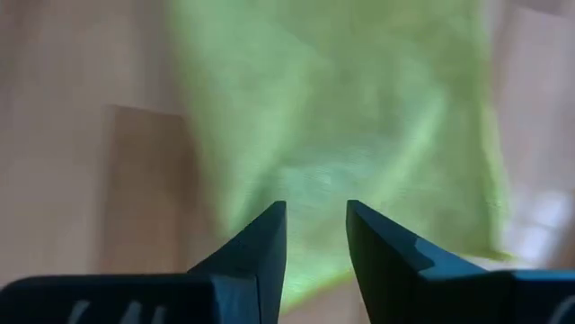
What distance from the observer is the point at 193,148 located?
13.6 centimetres

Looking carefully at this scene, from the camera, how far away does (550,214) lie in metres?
0.178

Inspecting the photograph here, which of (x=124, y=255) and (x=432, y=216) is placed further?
(x=432, y=216)

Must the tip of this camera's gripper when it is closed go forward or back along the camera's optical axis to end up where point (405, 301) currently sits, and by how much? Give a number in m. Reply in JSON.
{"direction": "back", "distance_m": 0.046}

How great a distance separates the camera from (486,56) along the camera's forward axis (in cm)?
15.9

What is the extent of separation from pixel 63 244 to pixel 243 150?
9.1 cm

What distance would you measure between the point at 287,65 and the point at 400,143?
72 millimetres

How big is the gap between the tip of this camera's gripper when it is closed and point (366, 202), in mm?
54

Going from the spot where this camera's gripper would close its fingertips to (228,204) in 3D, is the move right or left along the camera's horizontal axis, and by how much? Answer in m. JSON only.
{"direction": "left", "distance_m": 0.040}

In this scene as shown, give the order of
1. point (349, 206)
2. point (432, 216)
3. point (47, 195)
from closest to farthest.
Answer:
1. point (349, 206)
2. point (47, 195)
3. point (432, 216)

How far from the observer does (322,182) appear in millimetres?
149

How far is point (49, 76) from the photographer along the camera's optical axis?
0.122m

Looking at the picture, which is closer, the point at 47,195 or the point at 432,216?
the point at 47,195

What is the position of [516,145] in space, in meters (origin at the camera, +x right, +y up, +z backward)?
(0.132, 0.010, -0.169)

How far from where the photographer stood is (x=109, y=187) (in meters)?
0.131

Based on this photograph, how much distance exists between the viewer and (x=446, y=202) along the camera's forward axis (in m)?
0.164

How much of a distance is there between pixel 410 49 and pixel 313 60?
0.053m

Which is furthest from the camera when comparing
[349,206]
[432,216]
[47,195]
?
[432,216]

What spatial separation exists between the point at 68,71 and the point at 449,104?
0.185 metres

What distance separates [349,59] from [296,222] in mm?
86

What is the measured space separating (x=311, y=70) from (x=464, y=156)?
9.9 cm

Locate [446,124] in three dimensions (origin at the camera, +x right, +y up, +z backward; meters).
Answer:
(0.085, 0.021, -0.159)

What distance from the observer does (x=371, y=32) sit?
5.76 inches

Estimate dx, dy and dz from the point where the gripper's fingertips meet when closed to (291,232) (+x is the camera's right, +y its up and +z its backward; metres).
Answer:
(-0.010, -0.017, -0.039)

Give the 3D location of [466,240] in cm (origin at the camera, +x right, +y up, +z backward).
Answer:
(10.3, -4.5, -16.9)

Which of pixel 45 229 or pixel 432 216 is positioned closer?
pixel 45 229

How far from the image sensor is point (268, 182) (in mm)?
144
